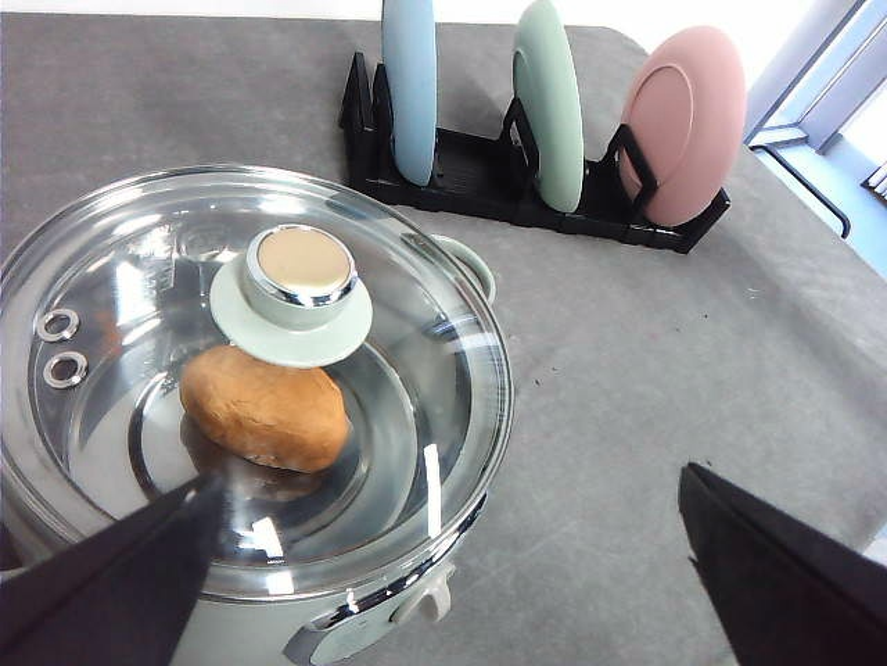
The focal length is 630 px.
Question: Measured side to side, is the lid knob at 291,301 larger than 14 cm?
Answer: No.

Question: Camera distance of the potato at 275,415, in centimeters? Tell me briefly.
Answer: Somewhere near 32.7 cm.

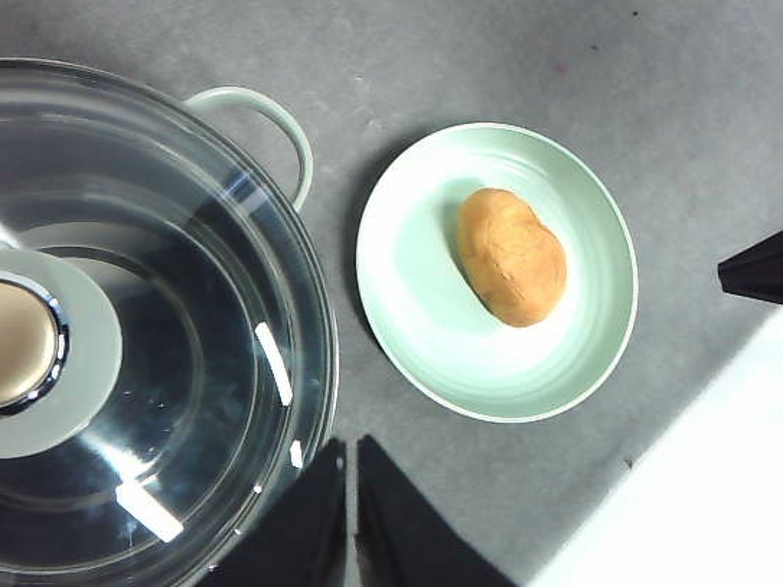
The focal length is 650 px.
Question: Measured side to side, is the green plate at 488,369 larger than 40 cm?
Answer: No.

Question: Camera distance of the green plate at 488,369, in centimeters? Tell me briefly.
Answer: Somewhere near 45.0 cm.

